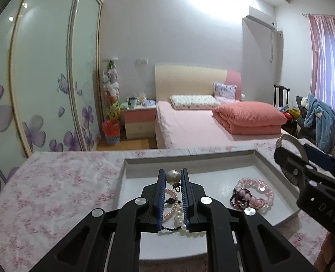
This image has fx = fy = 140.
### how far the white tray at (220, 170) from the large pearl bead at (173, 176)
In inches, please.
around 8.5 inches

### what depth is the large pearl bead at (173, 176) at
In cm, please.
around 12.8 centimeters

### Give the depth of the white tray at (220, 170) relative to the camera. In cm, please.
around 30.6 centimeters

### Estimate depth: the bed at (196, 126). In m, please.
around 1.348 meters

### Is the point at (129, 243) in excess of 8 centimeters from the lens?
no

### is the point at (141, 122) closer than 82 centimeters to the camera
no

